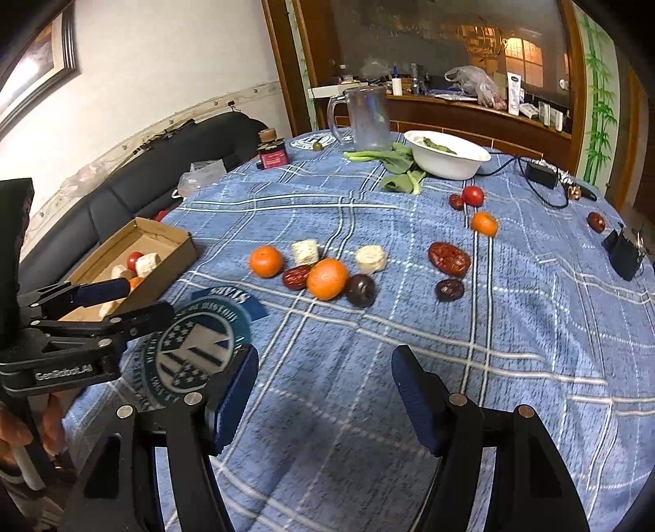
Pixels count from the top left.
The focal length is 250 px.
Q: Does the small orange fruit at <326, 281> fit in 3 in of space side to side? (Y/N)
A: Y
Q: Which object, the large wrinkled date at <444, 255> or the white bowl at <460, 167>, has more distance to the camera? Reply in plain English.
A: When the large wrinkled date at <444, 255> and the white bowl at <460, 167> are compared by camera distance, the farther is the white bowl.
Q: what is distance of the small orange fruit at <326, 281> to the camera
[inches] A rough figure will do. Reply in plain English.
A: From the lens, the small orange fruit at <326, 281> is about 8 in away.
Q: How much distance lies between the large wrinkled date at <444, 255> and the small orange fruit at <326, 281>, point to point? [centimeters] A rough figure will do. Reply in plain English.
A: A string stretched from the large wrinkled date at <444, 255> to the small orange fruit at <326, 281> would measure 11 cm.
